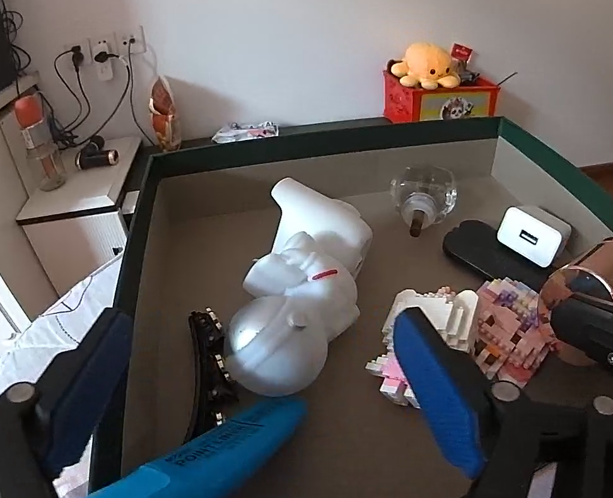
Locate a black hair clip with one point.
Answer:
[208, 359]

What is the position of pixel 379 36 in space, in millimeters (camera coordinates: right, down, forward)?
(245, -646, 1063)

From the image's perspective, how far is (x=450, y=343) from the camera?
5.87 inches

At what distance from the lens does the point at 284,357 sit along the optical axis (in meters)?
0.144

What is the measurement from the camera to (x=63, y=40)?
0.854 metres

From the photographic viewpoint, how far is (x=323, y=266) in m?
0.166

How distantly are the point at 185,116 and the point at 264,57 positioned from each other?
0.991 feet

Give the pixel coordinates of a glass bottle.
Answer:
(423, 195)

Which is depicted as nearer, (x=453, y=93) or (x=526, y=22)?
(x=453, y=93)

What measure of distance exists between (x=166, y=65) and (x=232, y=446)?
112.5 centimetres

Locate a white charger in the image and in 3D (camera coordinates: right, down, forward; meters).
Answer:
[532, 233], at (0.133, -0.005, 0.200)

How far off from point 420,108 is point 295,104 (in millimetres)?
388

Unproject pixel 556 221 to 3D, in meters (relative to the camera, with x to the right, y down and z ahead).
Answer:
(0.164, -0.013, 0.215)

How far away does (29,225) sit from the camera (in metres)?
0.804

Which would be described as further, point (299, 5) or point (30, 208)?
point (299, 5)

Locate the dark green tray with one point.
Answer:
(331,128)

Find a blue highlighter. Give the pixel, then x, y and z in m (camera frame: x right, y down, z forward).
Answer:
[192, 472], at (-0.030, 0.065, 0.094)

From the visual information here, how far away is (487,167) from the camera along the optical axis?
0.299m

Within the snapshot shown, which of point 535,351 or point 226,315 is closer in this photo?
point 535,351

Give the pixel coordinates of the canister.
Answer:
(595, 270)

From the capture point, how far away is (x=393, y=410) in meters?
0.157

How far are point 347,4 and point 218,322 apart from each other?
3.635 ft

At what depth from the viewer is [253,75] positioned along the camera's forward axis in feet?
3.498
